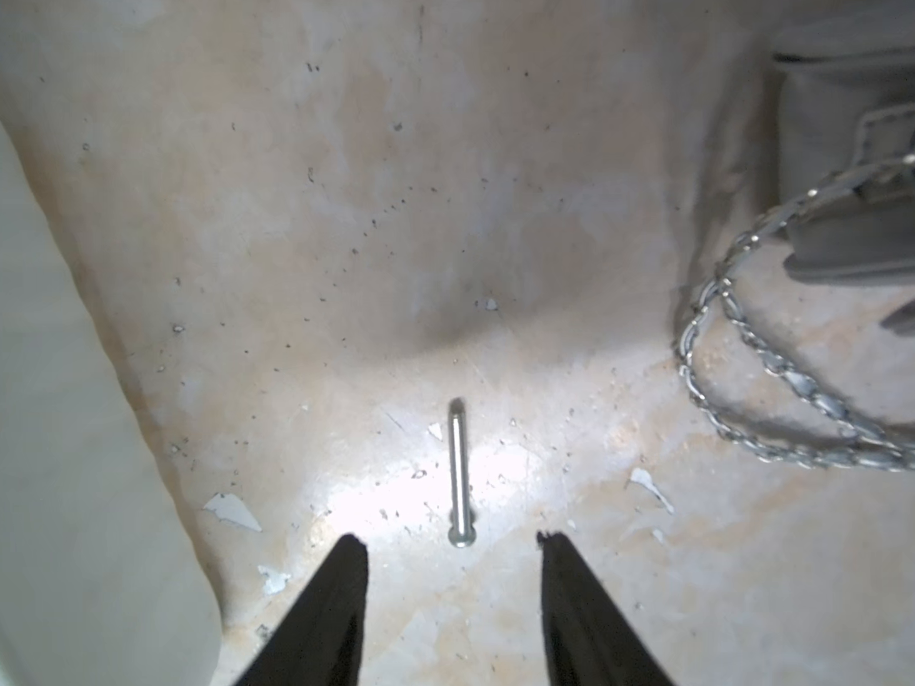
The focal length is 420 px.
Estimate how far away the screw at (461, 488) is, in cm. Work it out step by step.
Actual size: about 5.0 cm
Edge pixels: (461, 400), (462, 547)
Size in the image = sqrt((462 - 461)^2 + (547 - 400)^2) = 147 px
Distance from the camera = focal length * actual size / size in the image = 420 * 5.0 / 147 = 14.3 cm
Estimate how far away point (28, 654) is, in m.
0.092
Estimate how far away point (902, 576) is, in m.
0.143
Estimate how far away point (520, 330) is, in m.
0.131
